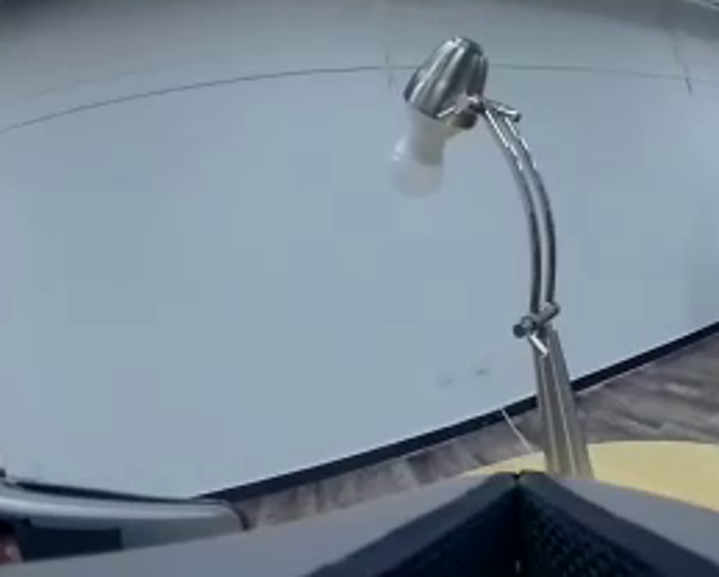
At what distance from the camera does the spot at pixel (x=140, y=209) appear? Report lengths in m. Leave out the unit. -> 2.25
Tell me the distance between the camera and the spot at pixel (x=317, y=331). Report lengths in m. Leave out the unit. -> 2.30
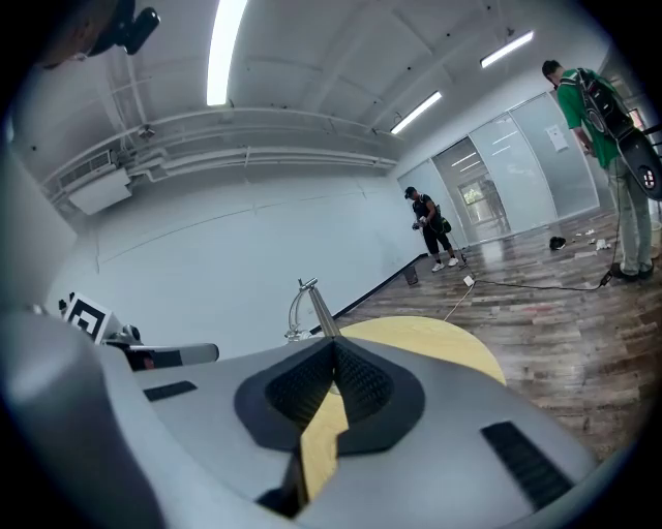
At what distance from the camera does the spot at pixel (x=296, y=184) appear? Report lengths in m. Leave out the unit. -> 2.74
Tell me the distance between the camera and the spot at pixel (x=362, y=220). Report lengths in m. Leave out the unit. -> 3.33
